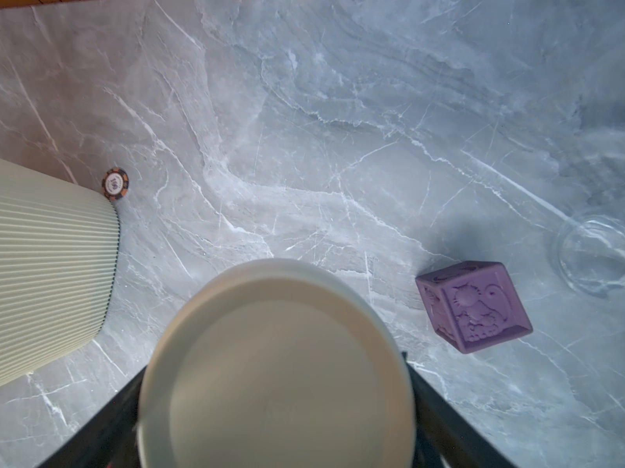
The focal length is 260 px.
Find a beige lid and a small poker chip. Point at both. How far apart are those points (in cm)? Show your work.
Beige lid: pixel (275, 364), depth ≈ 7.5 cm
Small poker chip: pixel (116, 184), depth ≈ 35.2 cm
Offset across the image ≈ 23.4 cm
Depth offset = 35.2 − 7.5 = 27.7 cm
Distance = √(offset across the image² + depth offset²) = √(23.4² + 27.7²) = 36.3 cm
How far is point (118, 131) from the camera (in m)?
0.361
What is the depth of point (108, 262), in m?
0.336
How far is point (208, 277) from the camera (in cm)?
31.9
